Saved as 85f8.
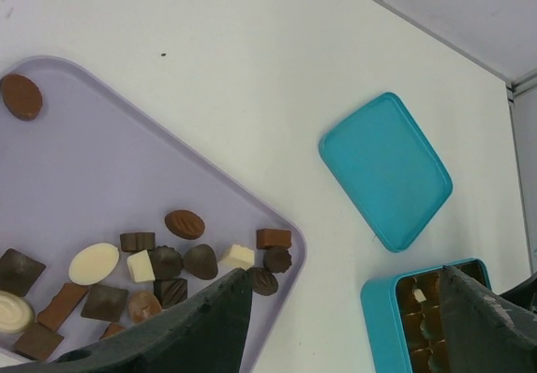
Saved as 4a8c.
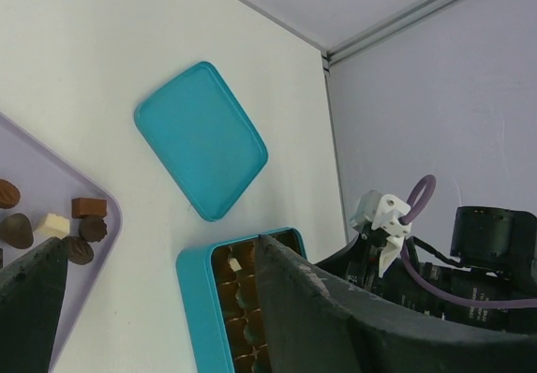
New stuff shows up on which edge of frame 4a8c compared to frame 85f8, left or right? Right
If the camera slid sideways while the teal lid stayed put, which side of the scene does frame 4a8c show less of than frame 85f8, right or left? Left
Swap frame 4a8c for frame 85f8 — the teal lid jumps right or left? Right
